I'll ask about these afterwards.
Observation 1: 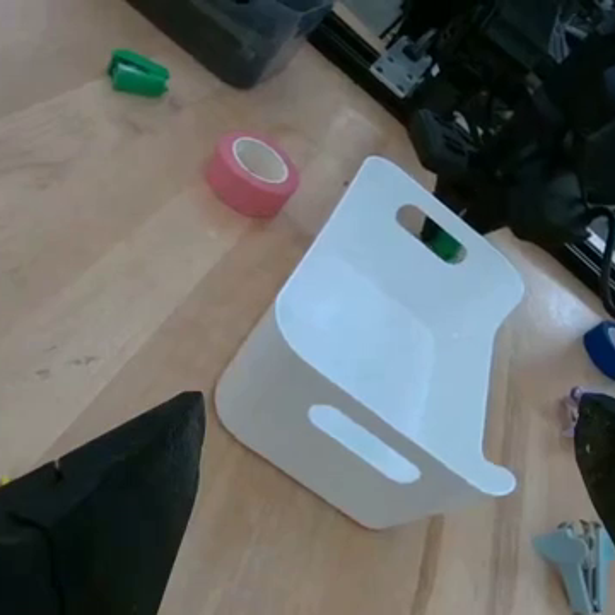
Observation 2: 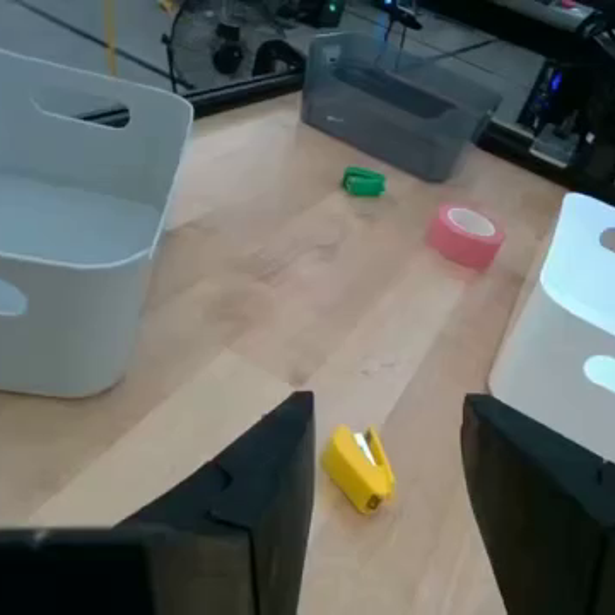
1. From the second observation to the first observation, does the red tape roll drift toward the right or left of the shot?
left
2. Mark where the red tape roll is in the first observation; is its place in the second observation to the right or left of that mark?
right
